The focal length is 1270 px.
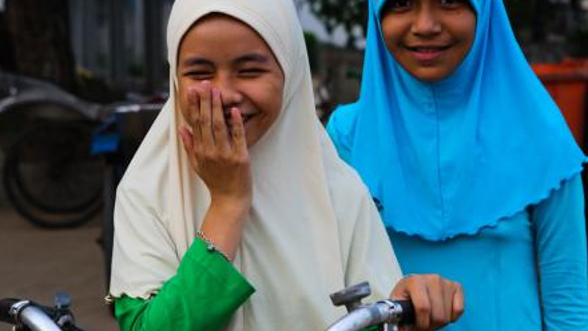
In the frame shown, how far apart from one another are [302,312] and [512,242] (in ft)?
1.89

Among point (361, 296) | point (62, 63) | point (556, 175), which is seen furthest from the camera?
point (62, 63)

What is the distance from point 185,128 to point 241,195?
128 mm

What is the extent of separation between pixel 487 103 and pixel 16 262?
6215 mm

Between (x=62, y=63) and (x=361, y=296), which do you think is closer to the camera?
(x=361, y=296)

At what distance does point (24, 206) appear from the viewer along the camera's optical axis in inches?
372

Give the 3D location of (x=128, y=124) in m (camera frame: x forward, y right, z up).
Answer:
(6.96, -0.91, 0.22)

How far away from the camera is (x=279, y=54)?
1.93m

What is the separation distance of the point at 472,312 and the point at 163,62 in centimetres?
1406

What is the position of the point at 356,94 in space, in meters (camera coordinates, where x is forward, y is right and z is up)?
(9.17, 0.45, 0.52)

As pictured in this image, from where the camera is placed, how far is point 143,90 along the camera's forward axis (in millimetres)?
16270

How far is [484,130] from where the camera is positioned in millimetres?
2403

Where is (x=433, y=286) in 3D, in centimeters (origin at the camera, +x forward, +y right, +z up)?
(184, 20, -18)

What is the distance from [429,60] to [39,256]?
6.32 m

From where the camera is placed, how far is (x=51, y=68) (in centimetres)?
1195

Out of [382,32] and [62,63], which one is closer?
[382,32]

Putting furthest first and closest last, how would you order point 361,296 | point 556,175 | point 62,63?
point 62,63, point 556,175, point 361,296

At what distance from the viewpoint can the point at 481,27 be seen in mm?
2406

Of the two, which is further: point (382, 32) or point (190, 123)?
point (382, 32)

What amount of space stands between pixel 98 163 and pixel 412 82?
7.47 metres

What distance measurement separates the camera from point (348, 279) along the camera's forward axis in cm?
204

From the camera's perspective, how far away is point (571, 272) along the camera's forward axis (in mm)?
2369

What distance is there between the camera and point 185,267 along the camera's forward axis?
1.84 meters
